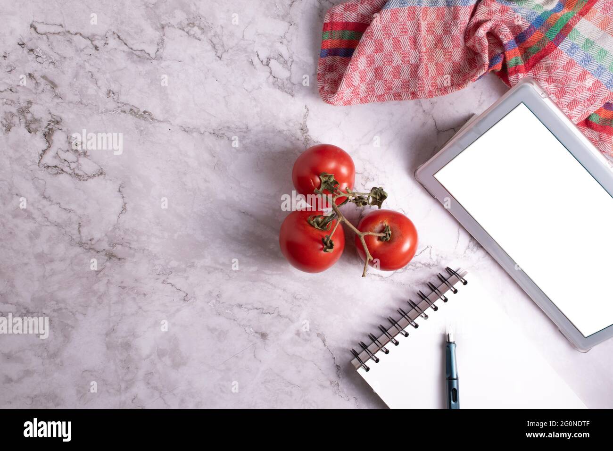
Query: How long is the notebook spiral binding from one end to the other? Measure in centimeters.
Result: 15.4
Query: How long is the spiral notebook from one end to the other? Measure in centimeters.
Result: 23.5
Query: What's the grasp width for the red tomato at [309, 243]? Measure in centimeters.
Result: 6.1
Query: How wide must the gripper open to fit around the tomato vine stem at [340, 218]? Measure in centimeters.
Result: 6.9
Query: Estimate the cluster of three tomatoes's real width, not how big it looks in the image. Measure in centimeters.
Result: 13.3
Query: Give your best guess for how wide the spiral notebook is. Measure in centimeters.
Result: 13.9
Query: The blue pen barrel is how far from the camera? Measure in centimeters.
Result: 50.5
